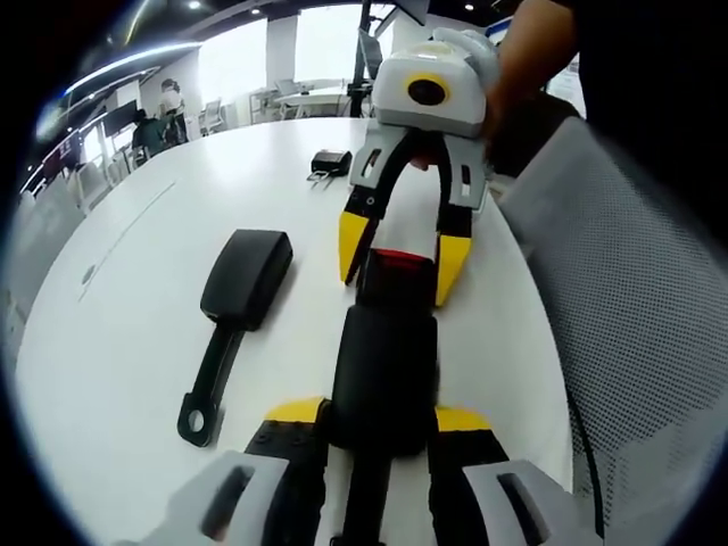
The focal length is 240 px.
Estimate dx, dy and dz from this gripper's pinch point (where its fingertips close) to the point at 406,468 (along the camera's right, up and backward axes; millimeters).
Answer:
(14, -40, 11)

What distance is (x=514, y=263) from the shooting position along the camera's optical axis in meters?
0.212

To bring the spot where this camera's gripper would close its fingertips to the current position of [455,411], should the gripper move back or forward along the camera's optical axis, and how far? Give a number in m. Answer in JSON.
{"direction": "back", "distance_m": 0.025}

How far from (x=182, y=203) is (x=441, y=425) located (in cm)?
38.4

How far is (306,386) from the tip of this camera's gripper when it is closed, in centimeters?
4.5

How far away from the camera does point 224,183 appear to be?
10.83 inches

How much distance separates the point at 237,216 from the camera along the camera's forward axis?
22.5 cm

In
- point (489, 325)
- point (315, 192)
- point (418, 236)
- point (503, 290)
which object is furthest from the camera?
point (315, 192)

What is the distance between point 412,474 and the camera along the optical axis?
10.2 cm

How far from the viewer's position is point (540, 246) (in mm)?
215

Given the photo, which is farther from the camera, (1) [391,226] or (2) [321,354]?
(1) [391,226]

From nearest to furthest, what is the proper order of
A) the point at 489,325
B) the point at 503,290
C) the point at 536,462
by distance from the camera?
the point at 536,462 → the point at 489,325 → the point at 503,290

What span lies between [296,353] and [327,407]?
0.178 feet

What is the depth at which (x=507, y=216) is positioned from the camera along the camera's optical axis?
274mm

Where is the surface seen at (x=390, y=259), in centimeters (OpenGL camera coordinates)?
(1.1, 1.8, -15.4)

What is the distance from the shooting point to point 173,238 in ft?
0.656

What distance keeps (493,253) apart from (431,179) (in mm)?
150

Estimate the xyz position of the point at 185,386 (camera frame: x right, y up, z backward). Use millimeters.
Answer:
(-126, -66, -115)

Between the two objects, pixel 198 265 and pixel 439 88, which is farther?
pixel 198 265

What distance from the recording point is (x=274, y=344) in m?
0.144

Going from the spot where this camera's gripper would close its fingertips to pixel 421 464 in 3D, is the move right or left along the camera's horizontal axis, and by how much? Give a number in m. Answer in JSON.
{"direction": "right", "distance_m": 0.023}

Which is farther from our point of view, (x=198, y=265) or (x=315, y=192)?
(x=315, y=192)

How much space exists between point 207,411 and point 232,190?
0.271 metres

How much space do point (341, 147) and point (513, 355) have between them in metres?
0.424

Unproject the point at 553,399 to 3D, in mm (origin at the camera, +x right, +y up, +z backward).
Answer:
(134, -83, -128)

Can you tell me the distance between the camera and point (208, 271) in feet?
0.575

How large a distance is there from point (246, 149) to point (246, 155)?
0.049 m
